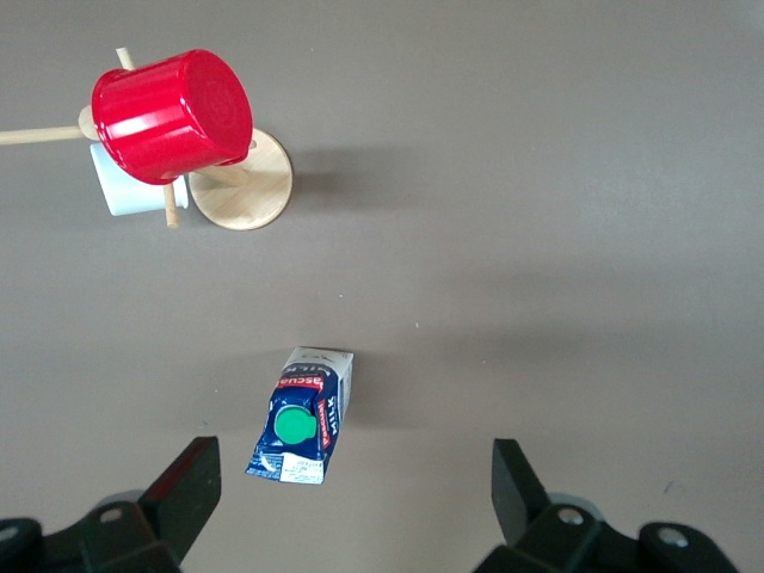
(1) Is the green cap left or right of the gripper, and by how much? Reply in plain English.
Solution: 7.0 cm left or so.
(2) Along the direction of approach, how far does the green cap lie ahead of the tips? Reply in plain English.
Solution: Around 23.6 cm forward.
